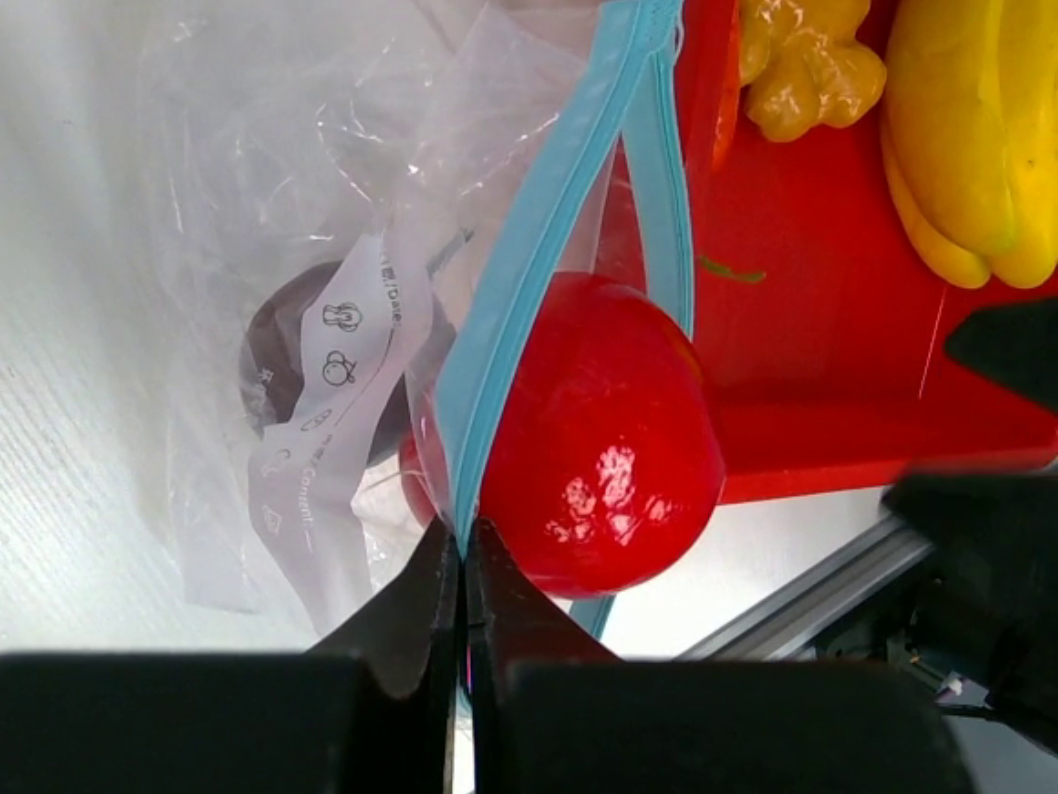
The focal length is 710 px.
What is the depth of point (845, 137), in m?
0.354
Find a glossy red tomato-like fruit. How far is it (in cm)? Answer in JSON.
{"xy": [606, 471], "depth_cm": 14.4}
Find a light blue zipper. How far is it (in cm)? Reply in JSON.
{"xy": [577, 157], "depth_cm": 12.8}
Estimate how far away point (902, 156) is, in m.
0.337
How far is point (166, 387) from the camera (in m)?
0.257
